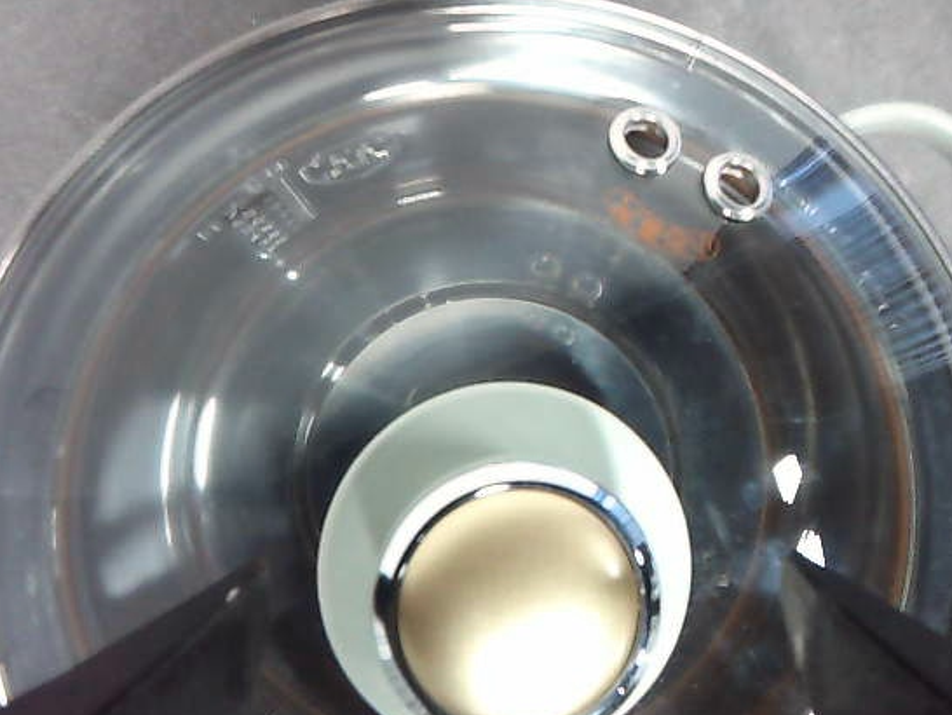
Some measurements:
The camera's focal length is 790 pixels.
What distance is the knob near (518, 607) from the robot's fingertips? Approximately 0.5 cm.
